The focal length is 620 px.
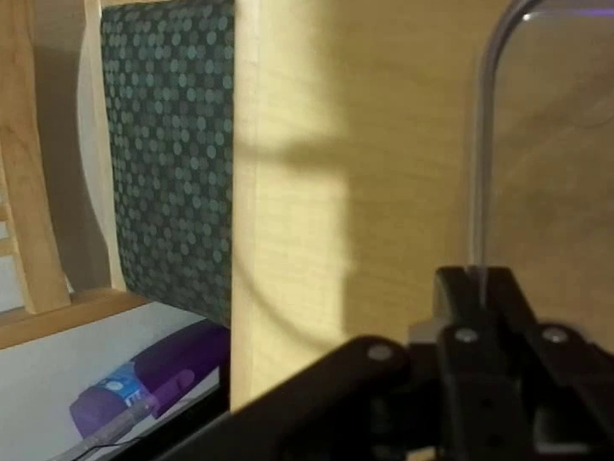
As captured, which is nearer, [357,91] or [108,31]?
[357,91]

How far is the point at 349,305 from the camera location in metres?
0.276

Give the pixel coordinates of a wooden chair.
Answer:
[19, 148]

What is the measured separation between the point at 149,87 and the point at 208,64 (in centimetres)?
10.4

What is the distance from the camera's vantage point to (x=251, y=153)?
0.294m

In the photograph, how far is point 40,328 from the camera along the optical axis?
0.881 m

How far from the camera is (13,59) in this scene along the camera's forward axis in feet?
2.670

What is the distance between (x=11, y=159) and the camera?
84.1cm

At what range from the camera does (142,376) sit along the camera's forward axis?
1117mm

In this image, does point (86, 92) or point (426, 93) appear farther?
point (86, 92)

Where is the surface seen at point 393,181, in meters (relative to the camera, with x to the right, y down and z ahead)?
(0.035, -0.020, 0.251)

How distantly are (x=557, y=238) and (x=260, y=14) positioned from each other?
0.157 m

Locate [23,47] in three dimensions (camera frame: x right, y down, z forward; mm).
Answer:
(-348, -225, 817)

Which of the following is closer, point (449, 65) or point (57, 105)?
point (449, 65)

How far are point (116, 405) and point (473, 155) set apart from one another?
0.963m

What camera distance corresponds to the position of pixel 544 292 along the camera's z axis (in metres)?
0.221

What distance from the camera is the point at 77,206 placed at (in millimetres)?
945

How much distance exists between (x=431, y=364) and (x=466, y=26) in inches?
5.65
